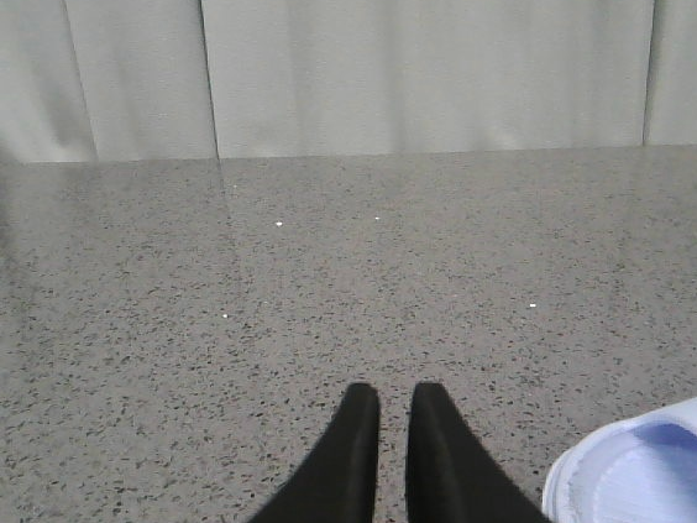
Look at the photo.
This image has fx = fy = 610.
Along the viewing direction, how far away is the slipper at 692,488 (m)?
0.189 meters

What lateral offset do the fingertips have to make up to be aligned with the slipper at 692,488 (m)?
0.092 meters to the right

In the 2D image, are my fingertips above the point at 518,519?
Yes

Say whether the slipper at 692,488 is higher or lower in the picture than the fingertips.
Lower

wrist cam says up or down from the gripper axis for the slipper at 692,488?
Down

